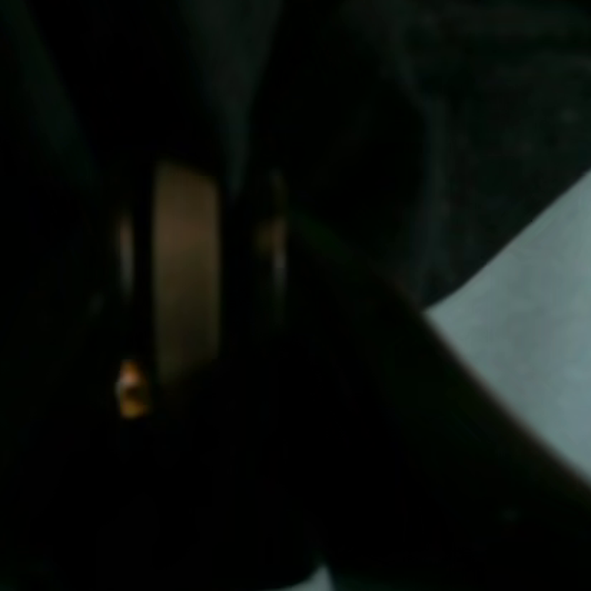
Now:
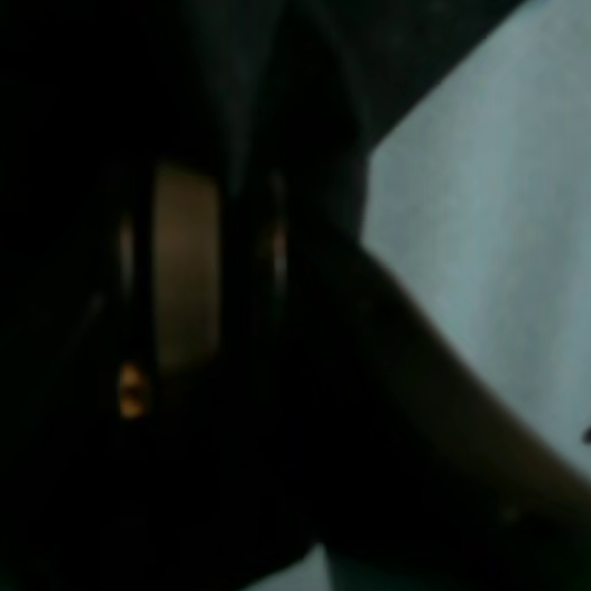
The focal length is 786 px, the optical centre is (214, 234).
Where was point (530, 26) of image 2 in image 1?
out of view
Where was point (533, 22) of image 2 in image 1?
out of view
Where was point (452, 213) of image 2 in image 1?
[584, 317]
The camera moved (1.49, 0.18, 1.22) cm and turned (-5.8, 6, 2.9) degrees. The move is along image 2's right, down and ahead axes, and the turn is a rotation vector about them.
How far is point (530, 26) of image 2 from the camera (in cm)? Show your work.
In image 1: out of view, so can't triangulate
Estimated depth ~ 22.6 cm
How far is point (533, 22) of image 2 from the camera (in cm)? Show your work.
In image 1: out of view, so can't triangulate
Estimated depth ~ 22.6 cm
